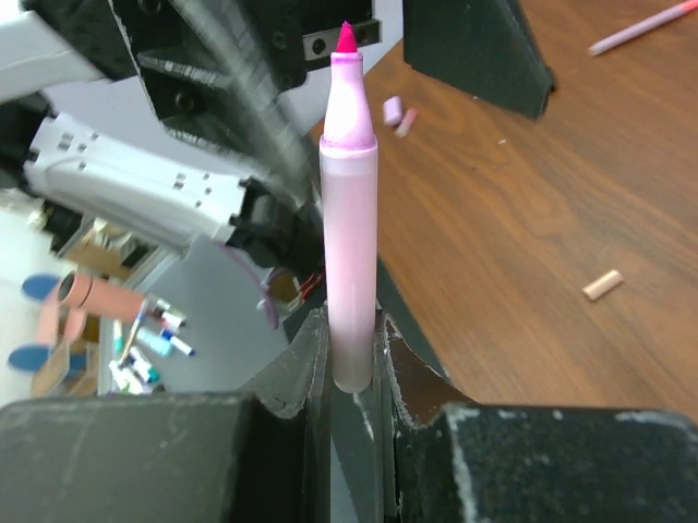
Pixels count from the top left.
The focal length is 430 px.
the pink marker at (347, 142) overall length (mm)	103
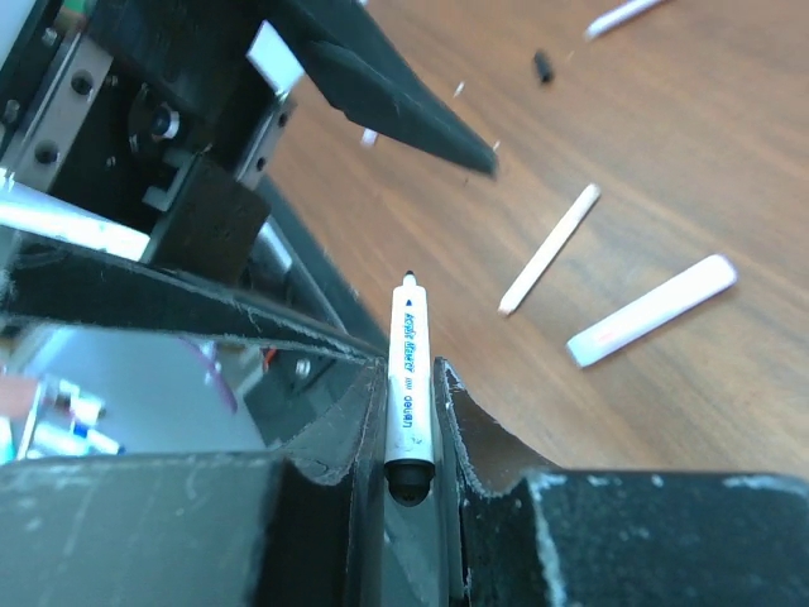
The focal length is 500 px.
the white marker at (705, 278) overall length (mm)	120
